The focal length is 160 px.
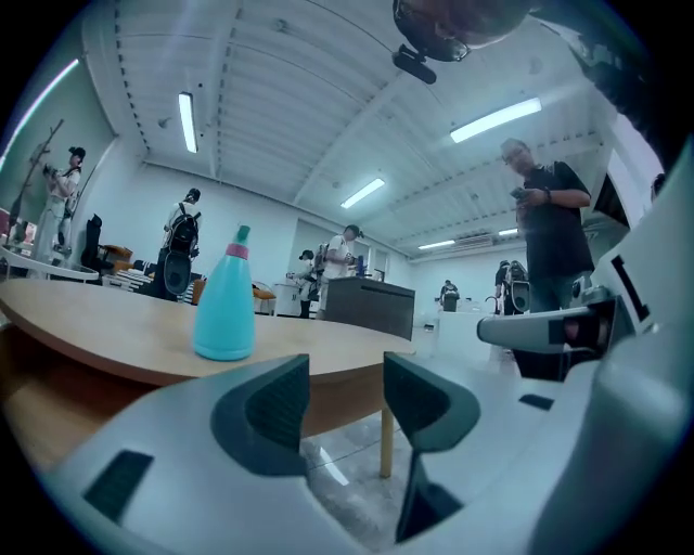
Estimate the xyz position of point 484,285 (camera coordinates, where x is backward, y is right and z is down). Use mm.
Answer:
(-3884, 3888, 293)

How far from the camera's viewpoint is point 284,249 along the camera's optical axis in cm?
345.5

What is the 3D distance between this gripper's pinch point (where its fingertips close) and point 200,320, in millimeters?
186

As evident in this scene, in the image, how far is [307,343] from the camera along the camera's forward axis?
0.986 ft

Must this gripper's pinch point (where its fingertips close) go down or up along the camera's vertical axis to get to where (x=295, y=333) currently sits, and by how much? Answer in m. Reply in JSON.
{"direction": "down", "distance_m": 0.085}

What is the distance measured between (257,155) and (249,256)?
190.6 cm

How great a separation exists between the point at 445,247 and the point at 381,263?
2.116 m

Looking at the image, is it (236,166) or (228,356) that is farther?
(236,166)

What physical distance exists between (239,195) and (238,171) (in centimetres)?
50.0

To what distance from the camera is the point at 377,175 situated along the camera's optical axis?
2.591 m

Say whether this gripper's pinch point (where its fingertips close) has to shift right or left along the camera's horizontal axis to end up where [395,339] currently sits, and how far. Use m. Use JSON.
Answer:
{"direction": "right", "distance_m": 0.125}

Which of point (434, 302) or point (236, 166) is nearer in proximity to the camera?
point (236, 166)

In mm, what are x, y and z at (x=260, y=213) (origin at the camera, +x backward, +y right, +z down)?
(-3173, -1885, -1354)

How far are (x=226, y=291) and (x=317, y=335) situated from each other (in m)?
0.262

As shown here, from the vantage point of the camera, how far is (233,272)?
17.7 centimetres

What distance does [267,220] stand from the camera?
10.680 feet

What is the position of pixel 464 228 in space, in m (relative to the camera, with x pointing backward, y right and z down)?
(-3.487, 2.899, -1.178)

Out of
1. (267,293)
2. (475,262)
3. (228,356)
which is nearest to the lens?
(228,356)

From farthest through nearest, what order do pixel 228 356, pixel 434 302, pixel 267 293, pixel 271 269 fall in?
1. pixel 434 302
2. pixel 271 269
3. pixel 267 293
4. pixel 228 356

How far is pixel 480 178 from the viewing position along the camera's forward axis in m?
1.927

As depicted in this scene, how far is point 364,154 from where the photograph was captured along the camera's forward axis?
2184mm

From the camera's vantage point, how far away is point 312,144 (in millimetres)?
2075

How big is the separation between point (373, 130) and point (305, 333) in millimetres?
2531

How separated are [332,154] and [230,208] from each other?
2.325 meters

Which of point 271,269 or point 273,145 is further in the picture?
point 271,269

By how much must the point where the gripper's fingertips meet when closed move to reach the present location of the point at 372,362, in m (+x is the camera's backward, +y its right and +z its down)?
(-0.125, 0.030, 0.082)

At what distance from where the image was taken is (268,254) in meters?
3.239
